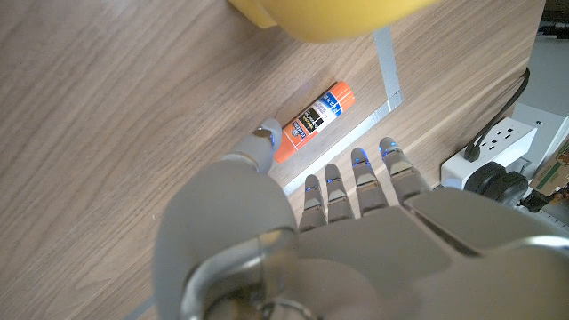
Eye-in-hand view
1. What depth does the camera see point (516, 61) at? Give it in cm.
29.4 cm
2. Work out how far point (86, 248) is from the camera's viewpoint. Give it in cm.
23.2 cm
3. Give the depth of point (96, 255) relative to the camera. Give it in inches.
9.5 in
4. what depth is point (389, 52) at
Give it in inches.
8.7 in
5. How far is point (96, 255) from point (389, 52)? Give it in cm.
41.1 cm
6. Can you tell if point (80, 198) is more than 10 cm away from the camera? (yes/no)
yes
